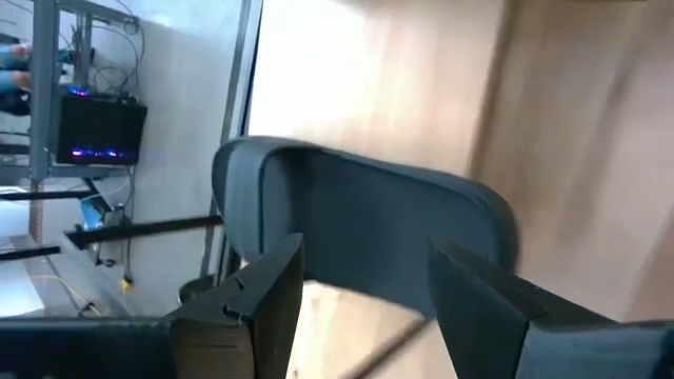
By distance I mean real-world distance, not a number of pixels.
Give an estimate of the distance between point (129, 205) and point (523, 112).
126.6 inches

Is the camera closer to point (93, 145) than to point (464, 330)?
no

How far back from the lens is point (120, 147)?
100.3 inches

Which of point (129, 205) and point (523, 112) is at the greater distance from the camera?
point (129, 205)

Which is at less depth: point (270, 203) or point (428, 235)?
point (428, 235)

